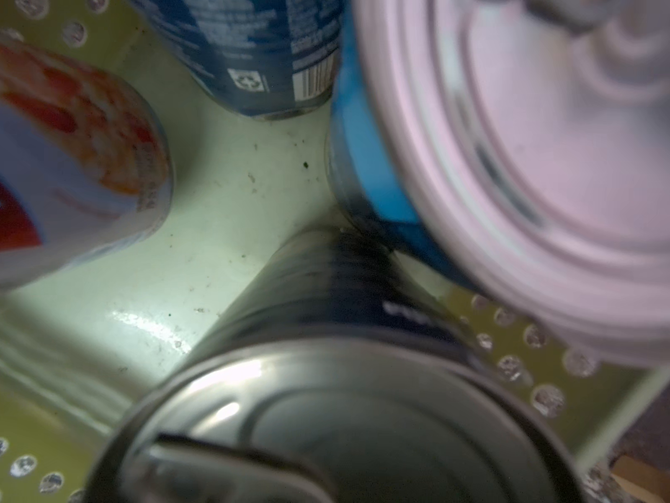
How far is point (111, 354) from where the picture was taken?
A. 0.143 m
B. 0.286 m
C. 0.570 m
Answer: A
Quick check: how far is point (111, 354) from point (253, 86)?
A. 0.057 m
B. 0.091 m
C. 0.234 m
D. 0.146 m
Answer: D
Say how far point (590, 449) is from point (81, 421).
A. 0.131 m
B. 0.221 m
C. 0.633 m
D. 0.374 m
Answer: B
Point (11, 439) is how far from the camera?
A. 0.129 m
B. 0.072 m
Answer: A
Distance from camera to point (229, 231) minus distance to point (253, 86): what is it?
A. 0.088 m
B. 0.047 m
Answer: B
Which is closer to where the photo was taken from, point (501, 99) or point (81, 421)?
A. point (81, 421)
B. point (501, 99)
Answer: B
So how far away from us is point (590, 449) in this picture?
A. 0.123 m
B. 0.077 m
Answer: B
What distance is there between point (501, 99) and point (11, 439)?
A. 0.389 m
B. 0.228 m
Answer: B
